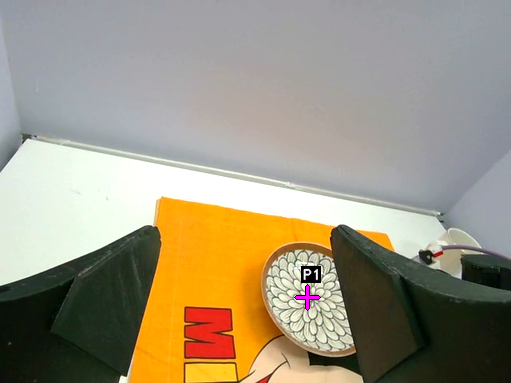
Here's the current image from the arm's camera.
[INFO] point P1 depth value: 55.6 cm.
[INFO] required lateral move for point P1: Right.
